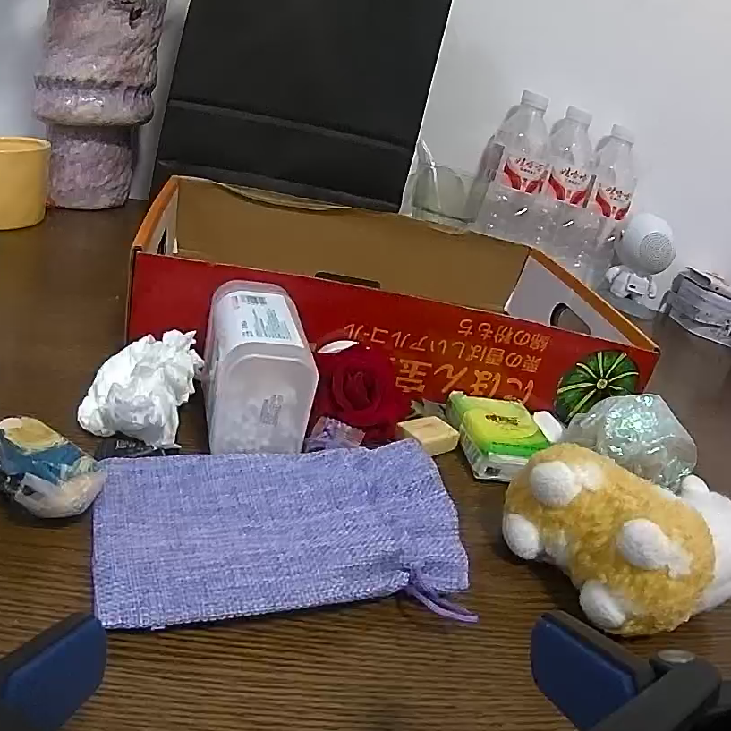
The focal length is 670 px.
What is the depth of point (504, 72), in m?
0.687
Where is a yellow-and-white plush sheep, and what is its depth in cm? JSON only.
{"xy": [628, 539], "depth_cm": 24.1}
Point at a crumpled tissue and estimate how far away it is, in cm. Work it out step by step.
Location: (140, 390)
Edges: (123, 436), (157, 338)
Span in the image = sqrt((157 - 123)**2 + (436 - 338)**2) = 104 px
Real span ~ 4.8 cm
Distance = focal length * real span / span in the image = 670 * 4.8 / 104 = 30.9 cm
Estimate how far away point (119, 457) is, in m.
0.283
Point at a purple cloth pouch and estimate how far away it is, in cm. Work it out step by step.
Location: (269, 539)
Edges: (91, 549), (457, 517)
Span in the image = sqrt((457 - 91)**2 + (549 - 517)**2) = 367 px
Real span ~ 14.3 cm
Distance = focal length * real span / span in the image = 670 * 14.3 / 367 = 26.1 cm
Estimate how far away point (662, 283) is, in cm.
84.7
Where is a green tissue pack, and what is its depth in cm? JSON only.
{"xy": [497, 431], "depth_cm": 35.3}
